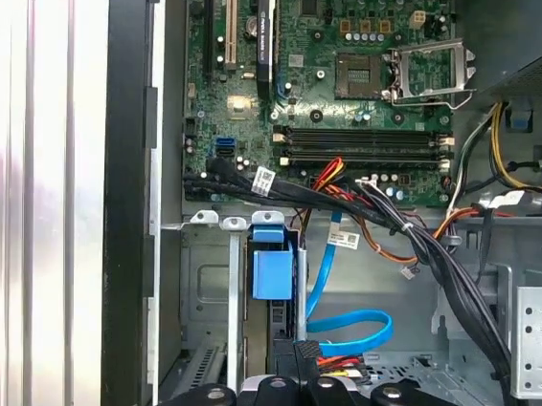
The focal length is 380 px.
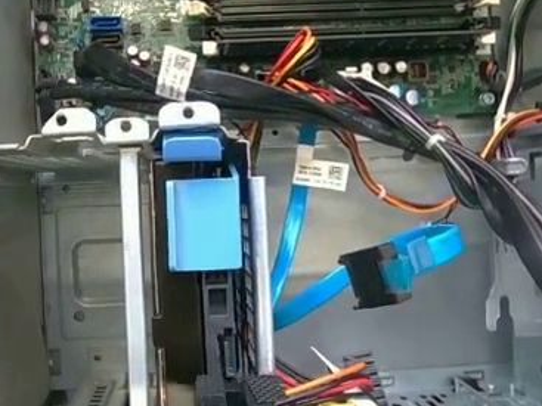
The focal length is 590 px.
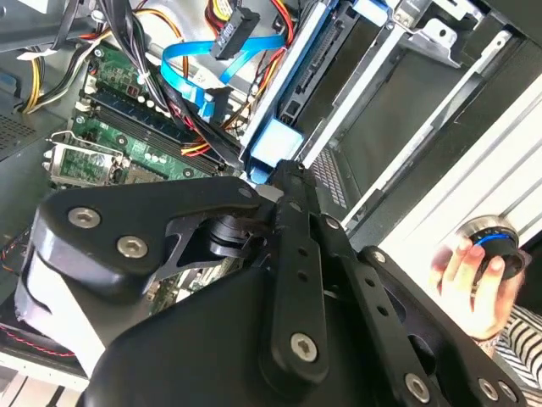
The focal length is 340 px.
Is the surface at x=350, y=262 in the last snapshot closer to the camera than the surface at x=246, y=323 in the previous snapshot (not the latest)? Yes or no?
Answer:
yes
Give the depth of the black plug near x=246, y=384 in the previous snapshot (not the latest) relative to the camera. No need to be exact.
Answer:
about 159 mm
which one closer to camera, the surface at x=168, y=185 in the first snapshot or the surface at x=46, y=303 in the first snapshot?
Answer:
the surface at x=168, y=185 in the first snapshot
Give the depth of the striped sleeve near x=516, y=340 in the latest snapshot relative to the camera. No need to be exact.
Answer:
about 636 mm
